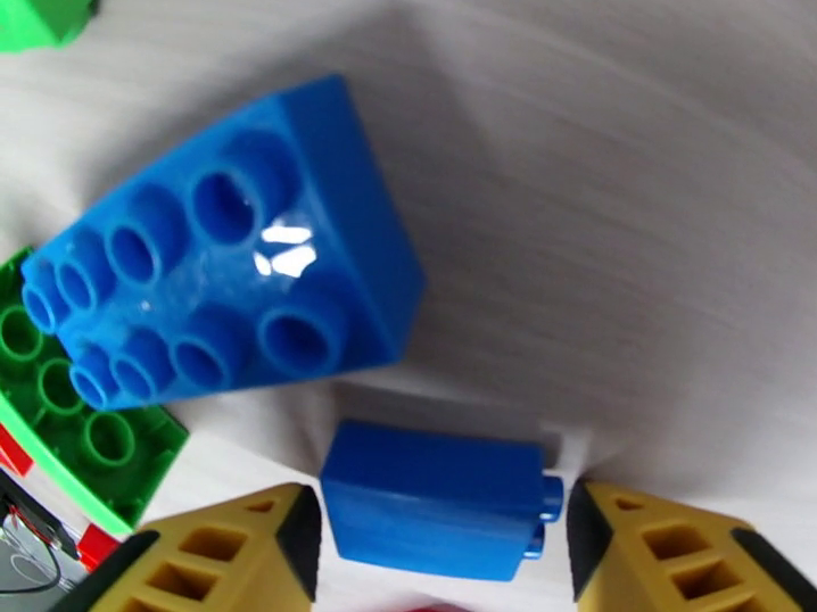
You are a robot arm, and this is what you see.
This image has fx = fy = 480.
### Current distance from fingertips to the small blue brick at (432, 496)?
22 mm.

